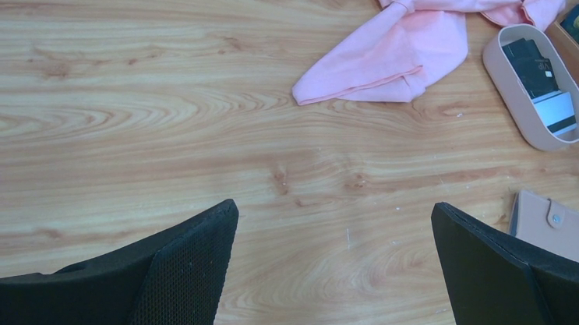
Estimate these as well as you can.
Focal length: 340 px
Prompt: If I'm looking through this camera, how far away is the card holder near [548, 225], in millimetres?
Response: The card holder near [548, 225] sits about 417 mm away.

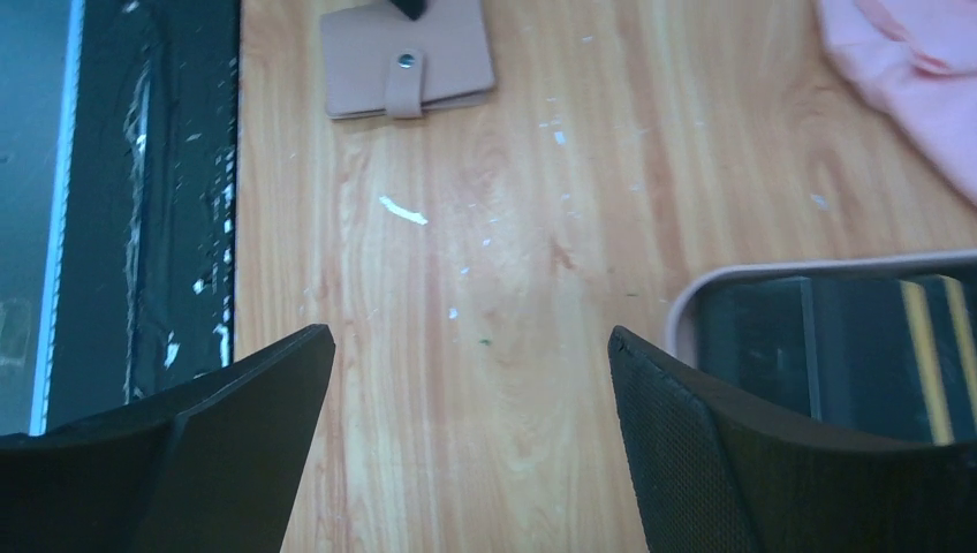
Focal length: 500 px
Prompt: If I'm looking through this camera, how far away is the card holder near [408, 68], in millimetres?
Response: The card holder near [408, 68] sits about 309 mm away.

